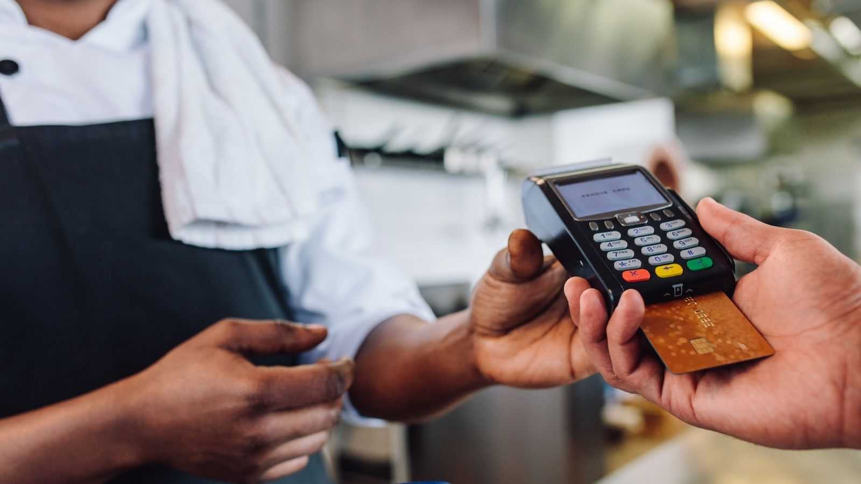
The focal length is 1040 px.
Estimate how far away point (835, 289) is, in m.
0.565
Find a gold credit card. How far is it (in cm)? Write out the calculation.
Position in the image: (703, 332)
Edges: (642, 326), (770, 344)
Size in pixels = sqrt((770 - 642)^2 + (344 - 326)^2) = 129 px
Real size ≈ 7.2 cm
Distance from the camera = focal length * real size / size in pixels = 1040 * 7.2 / 129 = 58.0 cm
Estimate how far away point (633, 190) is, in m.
0.683
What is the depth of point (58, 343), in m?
0.769
